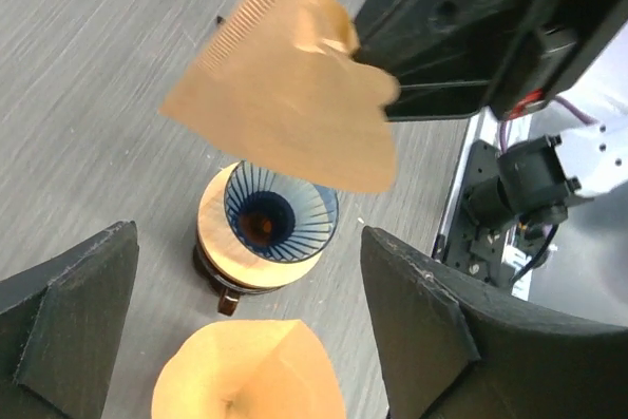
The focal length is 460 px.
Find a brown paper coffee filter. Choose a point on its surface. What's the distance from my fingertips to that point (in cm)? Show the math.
Where the fingertips would meet: pixel (247, 232), depth ≈ 14.9 cm
Brown paper coffee filter: pixel (247, 376), depth ≈ 30.0 cm
Ahead = object depth - fingertip depth = 30.0 - 14.9 = 15.1 cm
Right of the fingertips ≈ -0.3 cm
Down from the fingertips ≈ 11.3 cm
Total distance = sqrt(ahead^2 + right^2 + down^2) = sqrt(15.1^2 + (-0.3)^2 + 11.3^2) = 18.9 cm
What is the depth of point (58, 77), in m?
0.52
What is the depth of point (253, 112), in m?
0.17
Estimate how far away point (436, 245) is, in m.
0.56
